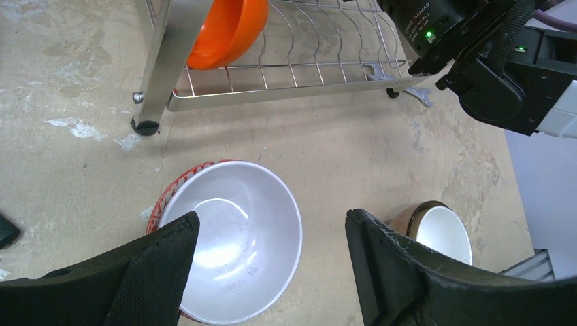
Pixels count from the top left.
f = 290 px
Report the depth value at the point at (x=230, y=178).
224 millimeters
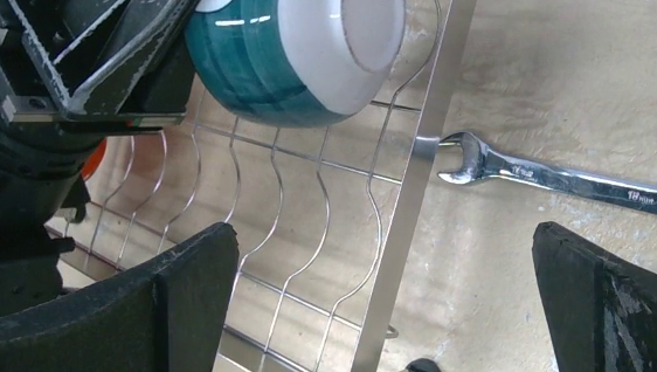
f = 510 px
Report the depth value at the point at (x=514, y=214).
282 millimeters
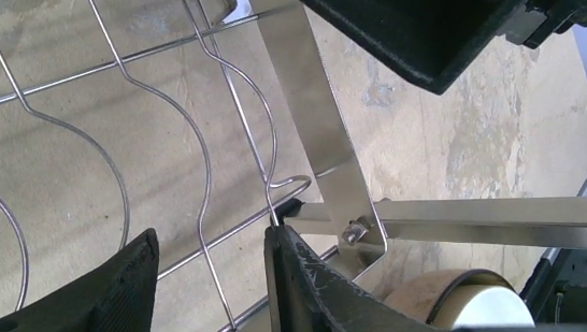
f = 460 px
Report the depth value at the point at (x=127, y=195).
216 millimeters
